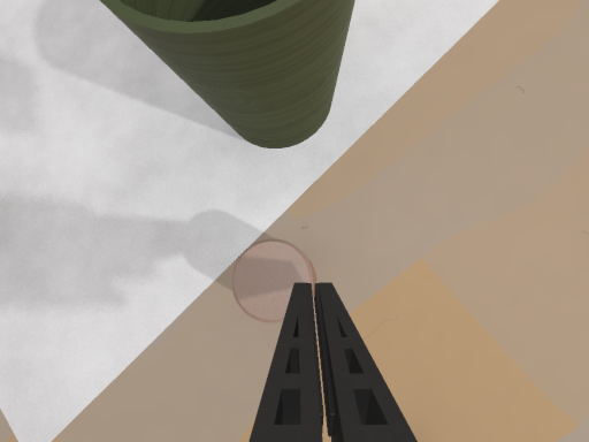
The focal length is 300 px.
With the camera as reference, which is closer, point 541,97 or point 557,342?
point 557,342

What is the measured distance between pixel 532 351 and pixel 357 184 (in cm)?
9.1

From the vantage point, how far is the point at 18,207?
153 millimetres

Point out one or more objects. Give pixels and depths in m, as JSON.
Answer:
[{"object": "cylinder", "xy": [269, 277], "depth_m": 0.103}, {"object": "cup", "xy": [250, 58], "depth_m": 0.074}]

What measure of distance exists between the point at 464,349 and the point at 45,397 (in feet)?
0.58

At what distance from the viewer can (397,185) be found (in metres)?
0.13

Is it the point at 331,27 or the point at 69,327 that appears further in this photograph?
the point at 69,327

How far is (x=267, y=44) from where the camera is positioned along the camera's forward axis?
70mm

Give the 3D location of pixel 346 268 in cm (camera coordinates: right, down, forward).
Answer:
(2.2, 2.0, 12.6)

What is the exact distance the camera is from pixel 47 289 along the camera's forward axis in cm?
14.1

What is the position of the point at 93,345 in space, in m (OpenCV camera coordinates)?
(-0.089, 0.055, 0.133)

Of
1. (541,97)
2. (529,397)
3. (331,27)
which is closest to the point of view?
(331,27)

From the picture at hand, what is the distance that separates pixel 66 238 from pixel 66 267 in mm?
14

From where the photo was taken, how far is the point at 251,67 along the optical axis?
7.7 cm

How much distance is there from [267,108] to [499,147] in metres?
0.10

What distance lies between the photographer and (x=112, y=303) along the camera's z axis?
0.14 metres

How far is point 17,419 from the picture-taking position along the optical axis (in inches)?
5.11

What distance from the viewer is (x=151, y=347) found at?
0.425ft
